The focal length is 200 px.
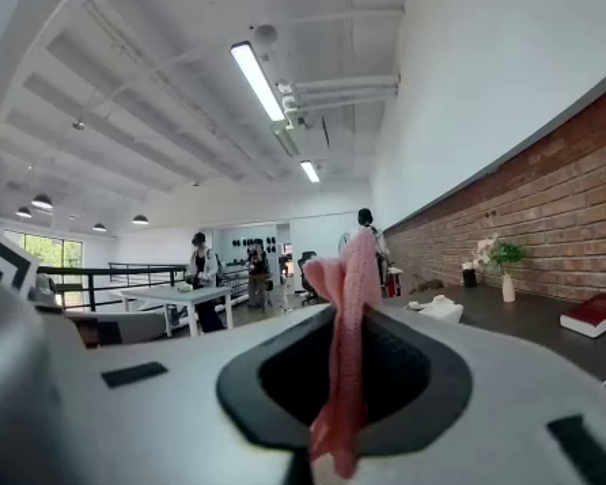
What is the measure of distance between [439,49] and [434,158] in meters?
0.78

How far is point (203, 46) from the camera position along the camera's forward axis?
147.3 centimetres

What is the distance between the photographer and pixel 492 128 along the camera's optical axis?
56.0 cm

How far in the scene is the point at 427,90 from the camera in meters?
1.04

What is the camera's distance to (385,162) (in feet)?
9.71

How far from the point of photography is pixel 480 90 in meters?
0.54

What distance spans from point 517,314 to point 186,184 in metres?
7.04

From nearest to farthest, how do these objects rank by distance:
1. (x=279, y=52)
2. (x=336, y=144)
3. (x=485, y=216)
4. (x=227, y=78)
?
(x=485, y=216) < (x=279, y=52) < (x=227, y=78) < (x=336, y=144)

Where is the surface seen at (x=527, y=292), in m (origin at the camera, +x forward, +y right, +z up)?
(0.642, 1.056, -0.316)

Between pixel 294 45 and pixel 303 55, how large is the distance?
167mm

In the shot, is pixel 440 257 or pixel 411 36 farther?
pixel 440 257

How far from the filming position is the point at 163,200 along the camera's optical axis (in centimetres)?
576.1

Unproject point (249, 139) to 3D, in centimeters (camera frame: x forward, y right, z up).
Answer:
(394.4, -119.2, 208.9)

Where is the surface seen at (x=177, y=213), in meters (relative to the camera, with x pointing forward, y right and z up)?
(5.668, -3.656, 0.693)

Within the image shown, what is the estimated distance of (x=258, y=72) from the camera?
1.60m

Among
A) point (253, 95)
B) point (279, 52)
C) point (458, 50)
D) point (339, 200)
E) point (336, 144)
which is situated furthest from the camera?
point (339, 200)

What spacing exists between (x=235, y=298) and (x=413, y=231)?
13.392ft

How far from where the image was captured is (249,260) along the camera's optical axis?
4.83 meters

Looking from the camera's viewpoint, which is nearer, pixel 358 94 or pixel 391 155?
pixel 358 94

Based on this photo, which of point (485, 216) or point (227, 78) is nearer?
point (485, 216)

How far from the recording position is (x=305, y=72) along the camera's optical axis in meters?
1.97

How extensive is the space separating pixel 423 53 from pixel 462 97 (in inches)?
25.31

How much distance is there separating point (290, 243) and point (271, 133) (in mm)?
2772
